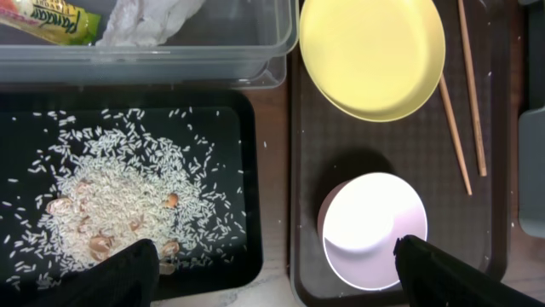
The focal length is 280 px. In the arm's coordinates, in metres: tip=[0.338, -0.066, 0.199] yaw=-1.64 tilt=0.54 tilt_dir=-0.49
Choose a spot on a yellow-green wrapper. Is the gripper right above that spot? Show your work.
Yellow-green wrapper: at (57, 21)
Going straight down, the gripper lands at: (228, 192)
Offset right in the picture ≈ -0.154 m
Offset up in the picture ≈ 0.156 m
Picture right, in the arm's axes = (cos(yaw), sin(yaw)) = (cos(-1.64), sin(-1.64)) = (-0.069, -0.998)
Picture up, in the arm's axes = (-sin(yaw), cos(yaw)) = (0.998, -0.069)
Move = offset right · picture right + offset up · picture up = -0.154 · (-0.069, -0.998) + 0.156 · (0.998, -0.069) = (0.166, 0.143) m
Goal = tip + move = (0.338, -0.066) + (0.166, 0.143) = (0.504, 0.077) m
Length of the move = √(0.166² + 0.143²) = 0.219 m
Lined up (within 0.02 m)? 0.219 ≥ 0.02, so no
